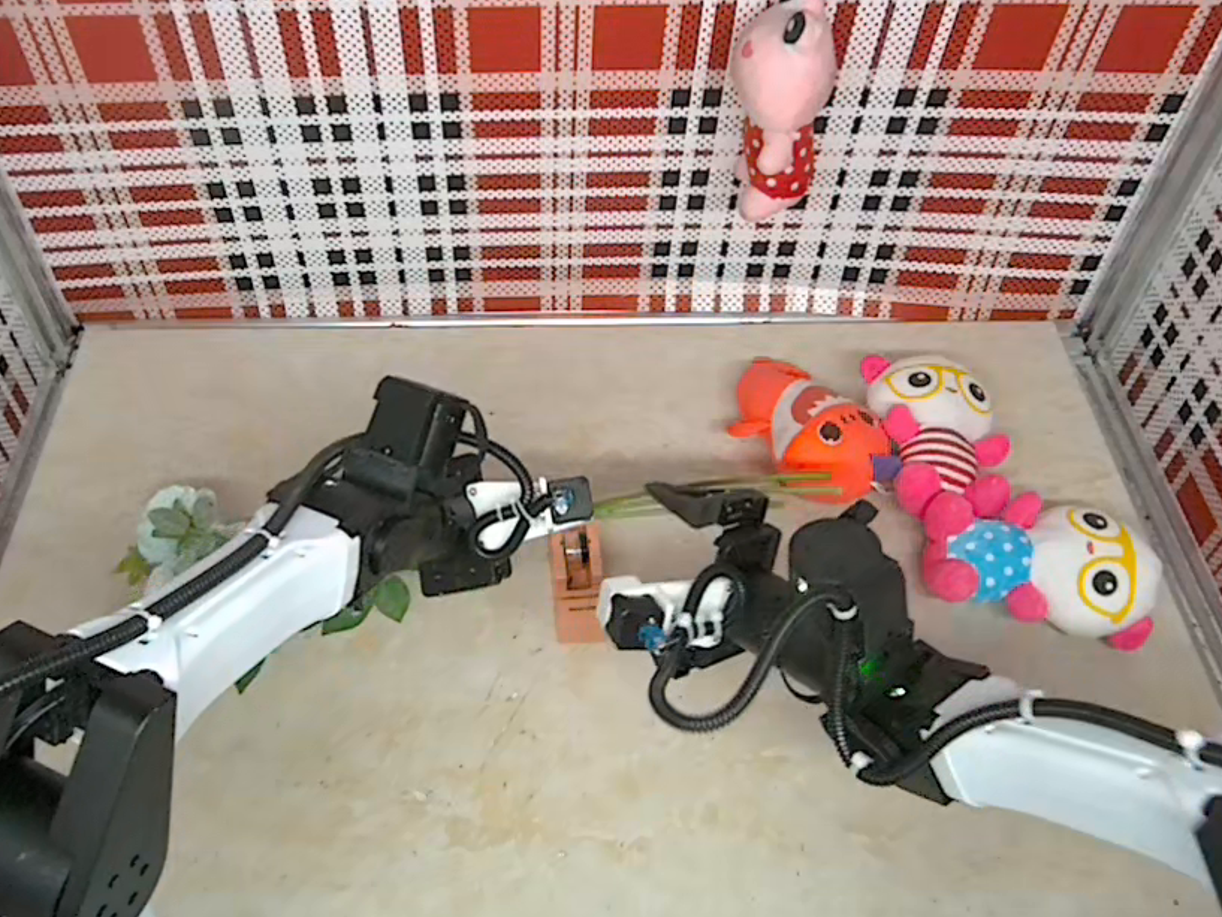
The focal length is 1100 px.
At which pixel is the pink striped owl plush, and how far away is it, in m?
(938, 413), 1.063 m
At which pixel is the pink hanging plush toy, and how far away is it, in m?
(783, 56), 0.915 m
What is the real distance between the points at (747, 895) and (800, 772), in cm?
11.2
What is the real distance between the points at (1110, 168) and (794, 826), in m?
0.74
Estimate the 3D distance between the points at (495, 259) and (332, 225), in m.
0.18
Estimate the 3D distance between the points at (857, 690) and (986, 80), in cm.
66.0
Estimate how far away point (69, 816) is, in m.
0.47
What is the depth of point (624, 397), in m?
1.18
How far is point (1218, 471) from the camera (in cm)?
107.5
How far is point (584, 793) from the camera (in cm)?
90.0
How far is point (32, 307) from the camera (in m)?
1.20
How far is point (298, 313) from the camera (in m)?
1.29
